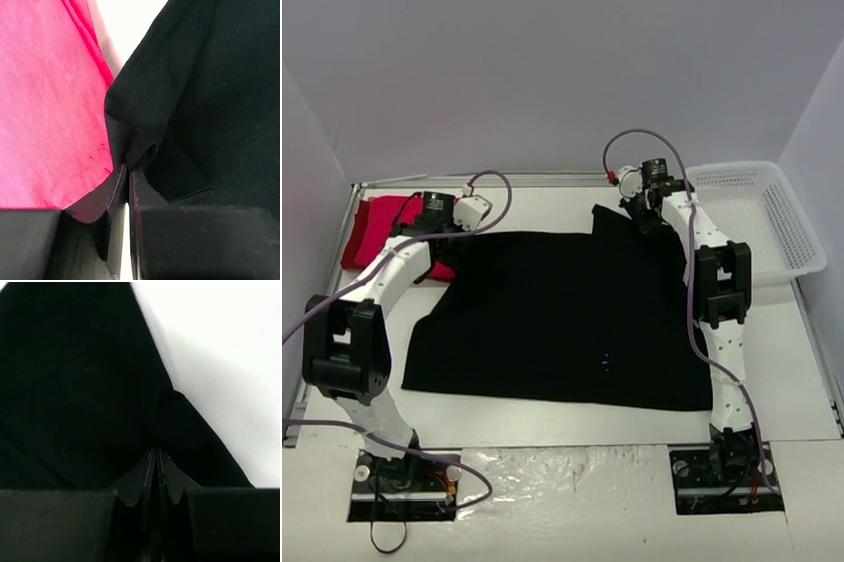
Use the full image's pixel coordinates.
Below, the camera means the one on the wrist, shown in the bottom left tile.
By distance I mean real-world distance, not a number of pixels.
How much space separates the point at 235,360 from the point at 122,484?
119 mm

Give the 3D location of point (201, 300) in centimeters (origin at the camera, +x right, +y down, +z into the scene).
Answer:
(3.9, -7.6, 14.1)

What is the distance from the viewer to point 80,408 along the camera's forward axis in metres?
0.15

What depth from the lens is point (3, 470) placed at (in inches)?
6.18

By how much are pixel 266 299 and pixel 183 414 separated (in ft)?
0.31

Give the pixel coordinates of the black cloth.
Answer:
(70, 387)

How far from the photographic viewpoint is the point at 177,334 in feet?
0.48

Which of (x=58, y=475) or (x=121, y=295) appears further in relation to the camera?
(x=58, y=475)

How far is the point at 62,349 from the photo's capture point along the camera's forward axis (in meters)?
0.14

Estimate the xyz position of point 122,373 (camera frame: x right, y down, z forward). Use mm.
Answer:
(-10, -29, 142)

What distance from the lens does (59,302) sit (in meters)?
0.13

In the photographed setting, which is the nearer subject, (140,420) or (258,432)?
(140,420)

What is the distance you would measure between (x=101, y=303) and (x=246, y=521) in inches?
5.22

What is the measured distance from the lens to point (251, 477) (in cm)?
18.5

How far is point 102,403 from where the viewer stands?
0.478 feet

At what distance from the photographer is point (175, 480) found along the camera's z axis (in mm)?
89

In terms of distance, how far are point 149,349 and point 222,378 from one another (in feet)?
0.18
